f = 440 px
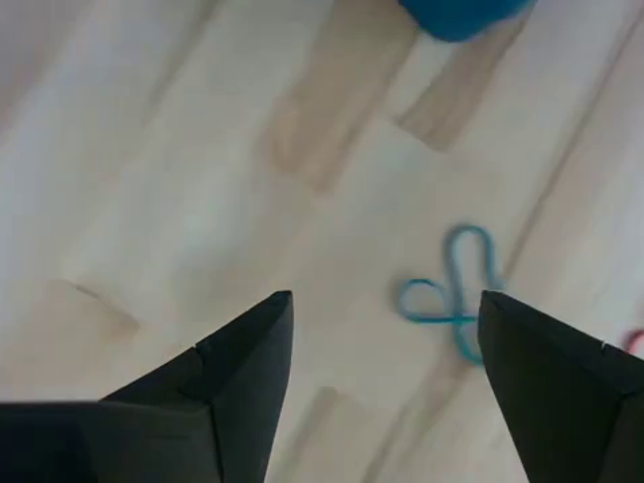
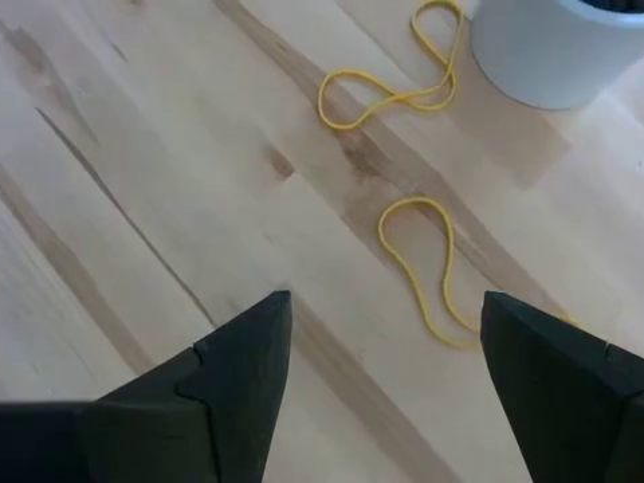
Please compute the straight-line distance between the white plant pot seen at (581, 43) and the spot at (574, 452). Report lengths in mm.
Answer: 190
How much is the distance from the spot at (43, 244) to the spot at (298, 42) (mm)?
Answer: 181
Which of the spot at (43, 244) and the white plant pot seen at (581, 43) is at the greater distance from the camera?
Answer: spot at (43, 244)
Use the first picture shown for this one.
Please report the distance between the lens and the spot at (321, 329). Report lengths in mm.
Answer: 214
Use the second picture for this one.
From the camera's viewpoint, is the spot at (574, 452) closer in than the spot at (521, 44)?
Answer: yes
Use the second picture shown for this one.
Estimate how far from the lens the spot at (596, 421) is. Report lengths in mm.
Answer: 63
